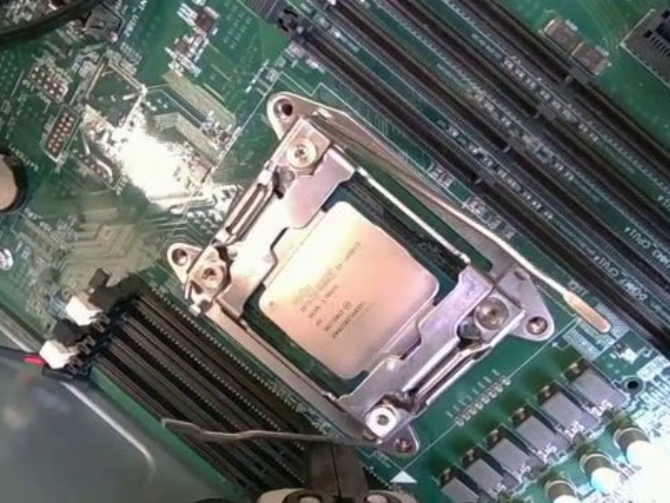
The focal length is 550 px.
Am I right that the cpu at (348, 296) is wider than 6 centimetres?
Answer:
No
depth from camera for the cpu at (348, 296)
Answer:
16.1 centimetres
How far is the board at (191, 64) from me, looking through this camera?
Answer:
15.9 centimetres
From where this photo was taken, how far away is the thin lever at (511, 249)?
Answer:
15.1 centimetres
